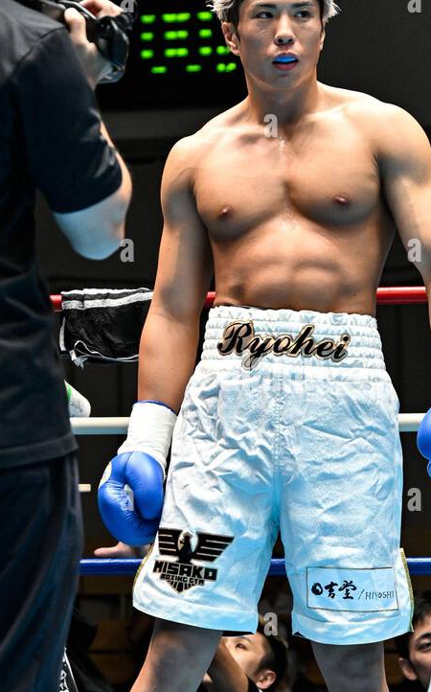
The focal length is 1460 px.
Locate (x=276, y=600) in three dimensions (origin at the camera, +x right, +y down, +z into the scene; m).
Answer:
(0.19, 0.80, 4.54)

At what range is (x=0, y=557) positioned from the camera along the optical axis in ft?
3.83

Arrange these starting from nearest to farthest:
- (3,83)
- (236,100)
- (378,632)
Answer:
(3,83) < (378,632) < (236,100)

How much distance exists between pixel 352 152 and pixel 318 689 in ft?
9.15

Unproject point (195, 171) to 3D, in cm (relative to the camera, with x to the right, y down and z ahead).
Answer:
(-2, -22, 186)

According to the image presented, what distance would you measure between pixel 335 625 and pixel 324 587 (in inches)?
1.8

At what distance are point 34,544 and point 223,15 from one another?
922 millimetres

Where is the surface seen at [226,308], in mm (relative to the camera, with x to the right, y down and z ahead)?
(14, -46, 1778)

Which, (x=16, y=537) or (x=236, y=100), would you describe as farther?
(x=236, y=100)

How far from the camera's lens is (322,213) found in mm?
1771

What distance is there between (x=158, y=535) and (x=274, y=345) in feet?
0.87

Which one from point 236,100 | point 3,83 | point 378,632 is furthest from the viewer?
point 236,100

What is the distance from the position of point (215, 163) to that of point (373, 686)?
673 mm

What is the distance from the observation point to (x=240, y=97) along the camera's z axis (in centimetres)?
491

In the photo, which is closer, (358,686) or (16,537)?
(16,537)

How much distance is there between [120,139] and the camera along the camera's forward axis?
5083 millimetres

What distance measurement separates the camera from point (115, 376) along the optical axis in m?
5.36

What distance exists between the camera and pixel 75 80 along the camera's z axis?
120 centimetres

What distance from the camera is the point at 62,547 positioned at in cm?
120

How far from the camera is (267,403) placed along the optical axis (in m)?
1.71

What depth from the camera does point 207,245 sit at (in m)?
1.90

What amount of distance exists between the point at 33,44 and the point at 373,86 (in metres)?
3.84

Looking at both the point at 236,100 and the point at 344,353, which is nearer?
the point at 344,353
